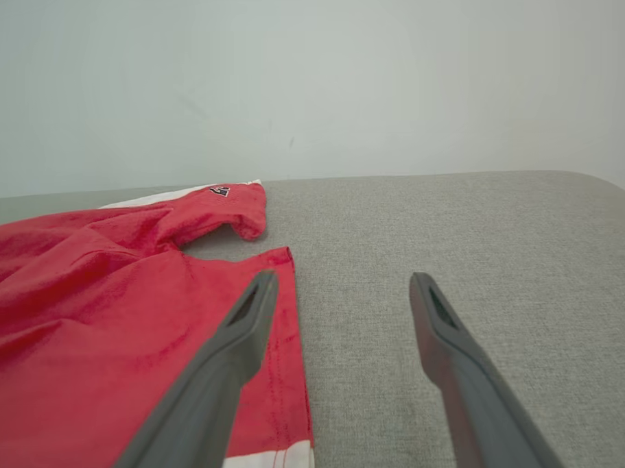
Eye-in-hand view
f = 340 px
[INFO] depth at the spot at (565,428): 14.9 cm
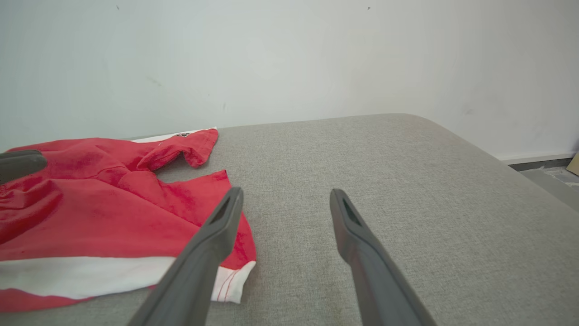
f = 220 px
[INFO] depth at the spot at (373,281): 6.7 cm
